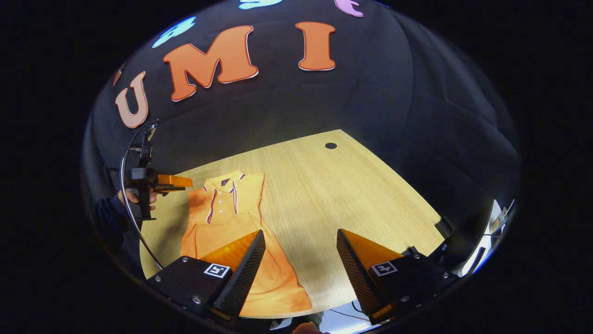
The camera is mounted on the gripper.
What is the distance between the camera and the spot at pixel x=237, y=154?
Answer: It's 66.0 centimeters away.
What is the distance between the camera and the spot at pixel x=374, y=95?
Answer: It's 52.7 centimeters away.
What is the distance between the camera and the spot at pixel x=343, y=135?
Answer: It's 64.1 centimeters away.
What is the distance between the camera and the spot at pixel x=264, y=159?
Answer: It's 59.4 centimeters away.
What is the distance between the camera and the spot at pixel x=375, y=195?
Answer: It's 35.7 centimeters away.
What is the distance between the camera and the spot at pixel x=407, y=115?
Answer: It's 54.0 centimeters away.
